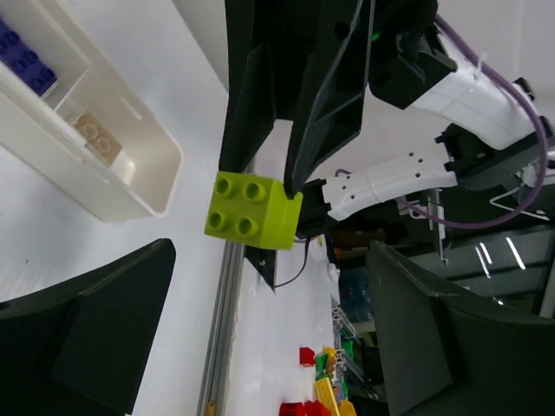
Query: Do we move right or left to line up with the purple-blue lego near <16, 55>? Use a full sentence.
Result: Compared with the jaws, the purple-blue lego near <16, 55> is off to the left.
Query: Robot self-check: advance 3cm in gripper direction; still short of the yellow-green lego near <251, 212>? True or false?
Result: False
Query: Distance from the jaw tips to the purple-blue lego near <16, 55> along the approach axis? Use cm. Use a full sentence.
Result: The gripper's remaining advance to be level with the purple-blue lego near <16, 55> is 17.8cm.
